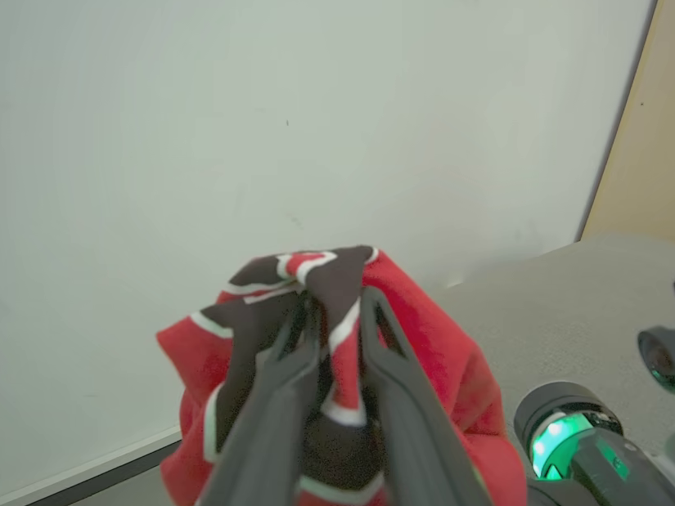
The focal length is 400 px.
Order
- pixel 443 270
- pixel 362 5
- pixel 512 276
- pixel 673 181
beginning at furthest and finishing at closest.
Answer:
1. pixel 673 181
2. pixel 443 270
3. pixel 512 276
4. pixel 362 5

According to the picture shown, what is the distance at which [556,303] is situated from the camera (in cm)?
66.8

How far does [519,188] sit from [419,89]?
539 millimetres

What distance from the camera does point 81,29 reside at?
0.440 m

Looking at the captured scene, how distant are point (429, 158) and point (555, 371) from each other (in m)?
0.533

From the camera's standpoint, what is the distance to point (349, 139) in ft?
2.405

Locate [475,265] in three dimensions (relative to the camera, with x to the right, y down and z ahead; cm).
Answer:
(40.3, 3.6, 115.9)

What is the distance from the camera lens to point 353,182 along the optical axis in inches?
30.40

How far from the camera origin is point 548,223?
1.382m

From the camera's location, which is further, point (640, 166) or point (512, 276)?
point (640, 166)

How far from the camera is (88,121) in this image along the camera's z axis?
472 millimetres

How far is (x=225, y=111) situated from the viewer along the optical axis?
22.62 inches

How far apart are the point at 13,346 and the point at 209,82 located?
432mm

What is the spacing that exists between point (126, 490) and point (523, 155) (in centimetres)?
121.5

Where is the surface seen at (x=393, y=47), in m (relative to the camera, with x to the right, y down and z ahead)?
(0.102, -0.371, 0.728)

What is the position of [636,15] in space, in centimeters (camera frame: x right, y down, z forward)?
(97.4, -77.5, 128.0)

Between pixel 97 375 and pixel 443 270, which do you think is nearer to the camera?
pixel 97 375

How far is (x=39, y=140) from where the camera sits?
0.446 meters

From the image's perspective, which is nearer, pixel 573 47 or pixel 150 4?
pixel 150 4

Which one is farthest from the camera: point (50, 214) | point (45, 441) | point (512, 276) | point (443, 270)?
point (443, 270)

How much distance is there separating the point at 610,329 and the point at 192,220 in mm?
653

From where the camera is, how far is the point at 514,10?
89.8 centimetres

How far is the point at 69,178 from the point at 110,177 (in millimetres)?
47
